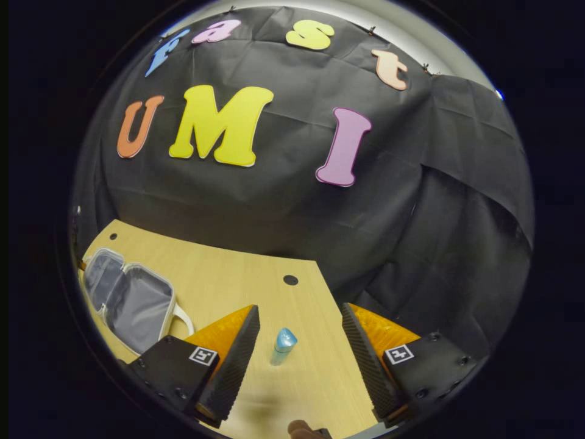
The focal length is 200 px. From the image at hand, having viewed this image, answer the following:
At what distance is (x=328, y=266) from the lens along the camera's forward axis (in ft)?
2.831

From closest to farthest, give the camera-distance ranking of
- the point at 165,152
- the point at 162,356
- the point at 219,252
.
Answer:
the point at 162,356 → the point at 165,152 → the point at 219,252

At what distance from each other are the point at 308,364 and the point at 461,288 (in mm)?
694

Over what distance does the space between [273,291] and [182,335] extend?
0.339 m

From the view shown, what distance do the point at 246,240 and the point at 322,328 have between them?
1.491ft

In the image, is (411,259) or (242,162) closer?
(242,162)

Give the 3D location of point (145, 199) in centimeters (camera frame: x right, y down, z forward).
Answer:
(-57.5, -10.5, 62.4)

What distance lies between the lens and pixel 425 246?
0.741 meters

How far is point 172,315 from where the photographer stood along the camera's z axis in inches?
13.87

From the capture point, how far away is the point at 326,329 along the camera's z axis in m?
0.493

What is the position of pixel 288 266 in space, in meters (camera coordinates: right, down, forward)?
(-0.015, 0.209, 0.767)

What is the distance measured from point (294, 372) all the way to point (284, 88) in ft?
3.066

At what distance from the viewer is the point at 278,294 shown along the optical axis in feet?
1.972

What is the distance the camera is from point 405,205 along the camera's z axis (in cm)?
77.9

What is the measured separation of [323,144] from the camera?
633 mm

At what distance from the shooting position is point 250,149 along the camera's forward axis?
61.1cm

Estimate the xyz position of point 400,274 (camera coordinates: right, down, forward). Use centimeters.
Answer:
(51.6, 28.4, 82.3)

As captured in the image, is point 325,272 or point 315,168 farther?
point 325,272

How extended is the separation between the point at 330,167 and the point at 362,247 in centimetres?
42.3

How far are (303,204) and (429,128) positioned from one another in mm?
750

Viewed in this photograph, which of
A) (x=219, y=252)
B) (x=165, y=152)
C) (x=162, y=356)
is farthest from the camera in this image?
(x=219, y=252)

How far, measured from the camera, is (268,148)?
2.022 feet

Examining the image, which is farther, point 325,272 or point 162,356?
point 325,272
